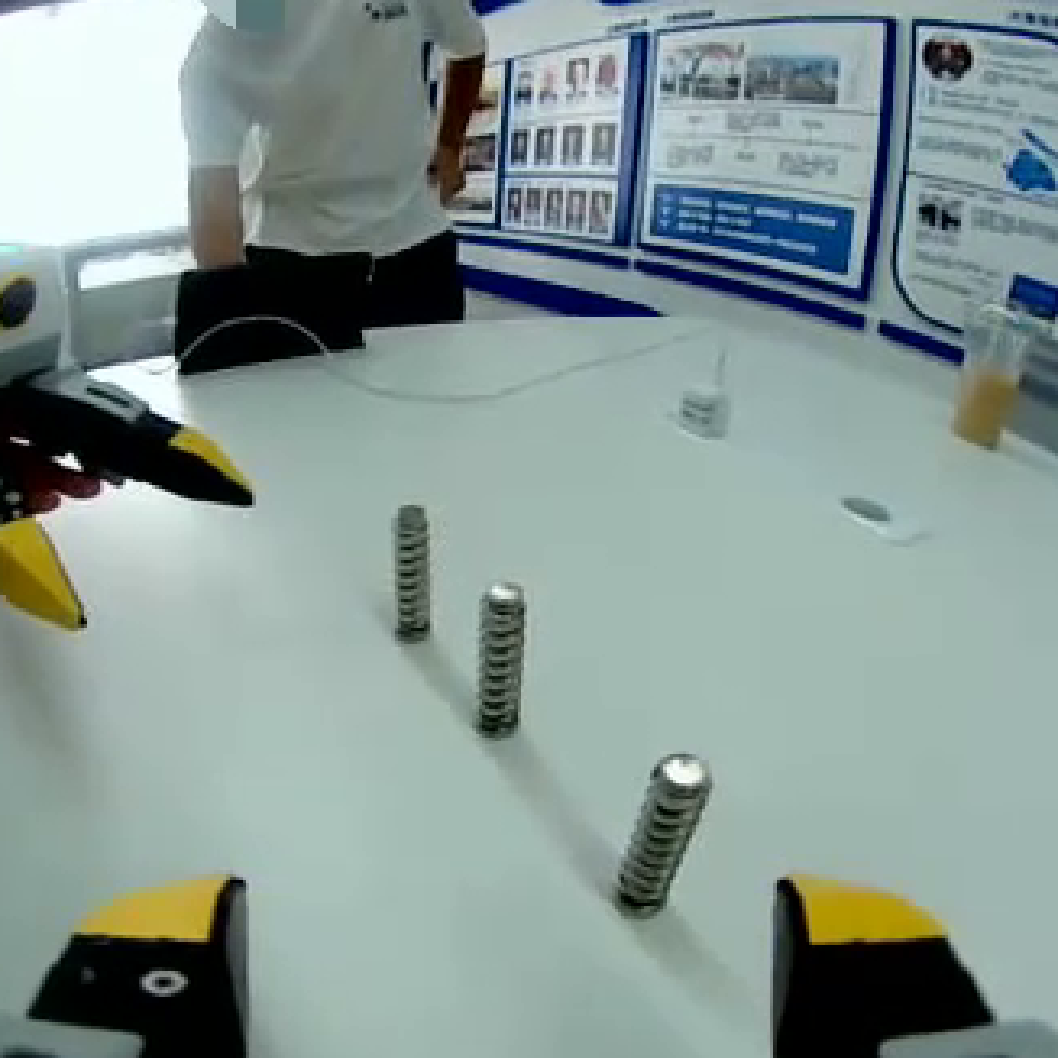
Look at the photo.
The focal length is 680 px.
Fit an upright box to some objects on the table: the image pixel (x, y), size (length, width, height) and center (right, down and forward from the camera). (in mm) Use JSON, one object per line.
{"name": "metal spring", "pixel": [677, 791], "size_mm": [14, 9, 58], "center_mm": [35, 84, 166]}

